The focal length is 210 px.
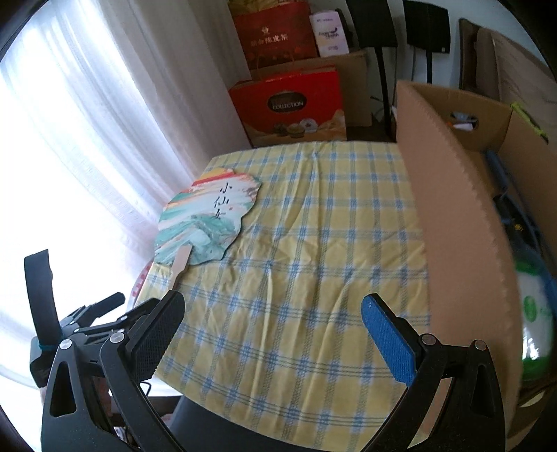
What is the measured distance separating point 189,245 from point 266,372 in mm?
194

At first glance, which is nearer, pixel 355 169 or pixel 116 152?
pixel 355 169

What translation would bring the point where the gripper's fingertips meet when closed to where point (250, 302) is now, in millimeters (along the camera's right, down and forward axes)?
(-24, 37, 82)

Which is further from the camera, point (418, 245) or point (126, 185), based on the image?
point (126, 185)

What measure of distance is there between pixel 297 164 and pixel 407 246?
20.0 centimetres

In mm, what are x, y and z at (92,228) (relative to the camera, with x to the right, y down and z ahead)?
(-400, -7, 350)

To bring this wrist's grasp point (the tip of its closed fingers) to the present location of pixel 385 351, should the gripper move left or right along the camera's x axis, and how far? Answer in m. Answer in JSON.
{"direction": "right", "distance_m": 0.048}

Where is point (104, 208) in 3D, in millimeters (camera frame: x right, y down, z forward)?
(-369, -49, 364)

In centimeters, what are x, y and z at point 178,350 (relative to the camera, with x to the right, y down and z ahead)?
(-10.7, 13.6, 19.9)

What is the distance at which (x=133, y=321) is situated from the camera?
148mm

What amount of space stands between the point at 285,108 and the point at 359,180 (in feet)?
1.385

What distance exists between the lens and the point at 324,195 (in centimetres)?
26.8

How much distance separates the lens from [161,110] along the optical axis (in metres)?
0.309

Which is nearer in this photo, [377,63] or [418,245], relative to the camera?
[418,245]

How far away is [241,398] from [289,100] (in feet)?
2.159

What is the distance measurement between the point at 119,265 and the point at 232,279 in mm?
388

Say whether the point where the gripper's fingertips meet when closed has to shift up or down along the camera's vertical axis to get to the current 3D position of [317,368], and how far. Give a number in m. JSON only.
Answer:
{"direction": "down", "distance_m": 0.081}

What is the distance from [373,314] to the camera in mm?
91

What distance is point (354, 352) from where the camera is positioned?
0.155 m

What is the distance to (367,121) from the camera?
1.999 feet

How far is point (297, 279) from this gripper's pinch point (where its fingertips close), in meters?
0.088

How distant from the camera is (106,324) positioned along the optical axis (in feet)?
0.432

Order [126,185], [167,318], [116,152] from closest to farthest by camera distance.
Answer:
1. [167,318]
2. [116,152]
3. [126,185]

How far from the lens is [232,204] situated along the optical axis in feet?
0.990

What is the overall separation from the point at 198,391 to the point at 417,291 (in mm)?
239

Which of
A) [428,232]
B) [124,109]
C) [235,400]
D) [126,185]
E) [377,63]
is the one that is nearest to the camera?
[235,400]

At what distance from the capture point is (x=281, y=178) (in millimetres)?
309
